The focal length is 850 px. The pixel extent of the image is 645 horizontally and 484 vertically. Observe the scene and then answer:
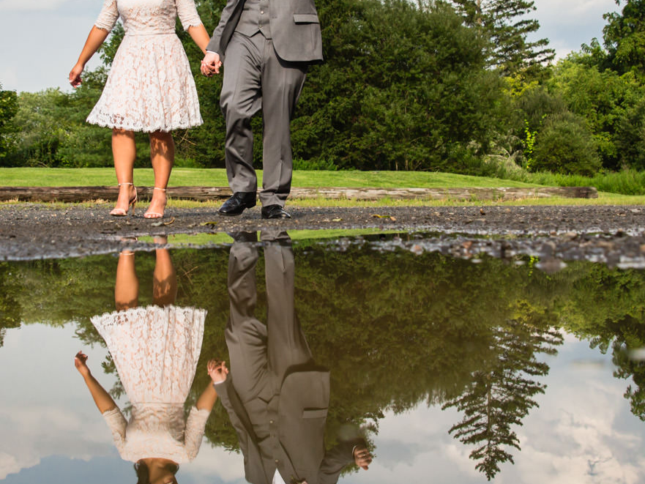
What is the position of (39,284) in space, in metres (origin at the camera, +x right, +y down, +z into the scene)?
(-1.11, 0.17, 3.26)

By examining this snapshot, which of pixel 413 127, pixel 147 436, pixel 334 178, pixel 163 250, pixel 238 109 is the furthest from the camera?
pixel 413 127

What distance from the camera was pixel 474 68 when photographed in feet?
120

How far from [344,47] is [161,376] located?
120 ft

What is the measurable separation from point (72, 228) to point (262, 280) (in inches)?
125

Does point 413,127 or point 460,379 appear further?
point 413,127

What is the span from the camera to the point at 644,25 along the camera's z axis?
63.6 m

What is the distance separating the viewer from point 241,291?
3032 millimetres

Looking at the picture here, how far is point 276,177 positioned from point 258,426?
18.4 feet

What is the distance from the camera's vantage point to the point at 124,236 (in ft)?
17.6

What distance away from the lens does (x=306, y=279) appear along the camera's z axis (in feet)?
10.9

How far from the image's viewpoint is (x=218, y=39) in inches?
280

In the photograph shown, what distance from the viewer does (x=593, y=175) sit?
1713 inches

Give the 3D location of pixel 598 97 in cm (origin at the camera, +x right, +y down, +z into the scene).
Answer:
(1762, -942, 5608)

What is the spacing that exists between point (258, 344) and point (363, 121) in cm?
3538

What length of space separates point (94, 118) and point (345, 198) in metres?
6.64

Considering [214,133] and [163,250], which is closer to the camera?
[163,250]

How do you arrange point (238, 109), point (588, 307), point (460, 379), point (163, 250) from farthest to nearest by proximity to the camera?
point (238, 109)
point (163, 250)
point (588, 307)
point (460, 379)

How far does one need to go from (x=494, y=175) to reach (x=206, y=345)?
3533cm

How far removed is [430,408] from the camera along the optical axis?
156 centimetres

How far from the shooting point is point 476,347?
81.9 inches

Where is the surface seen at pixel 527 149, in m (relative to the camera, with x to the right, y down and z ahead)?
(11.33, -5.26, 48.49)

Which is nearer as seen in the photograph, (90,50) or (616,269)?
(616,269)
